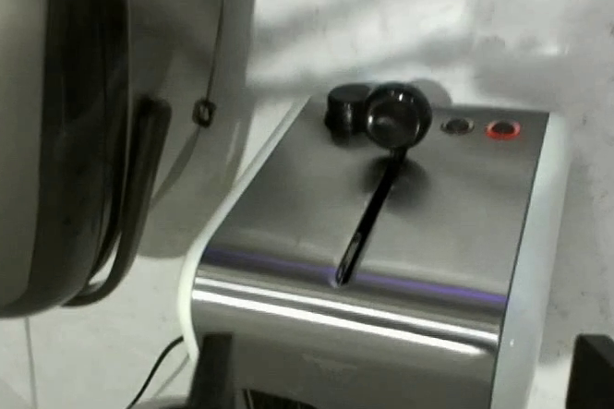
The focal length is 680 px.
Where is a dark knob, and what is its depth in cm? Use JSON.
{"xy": [398, 119], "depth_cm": 31.2}
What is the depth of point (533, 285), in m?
0.264
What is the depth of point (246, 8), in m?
0.398
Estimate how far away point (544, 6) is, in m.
0.337
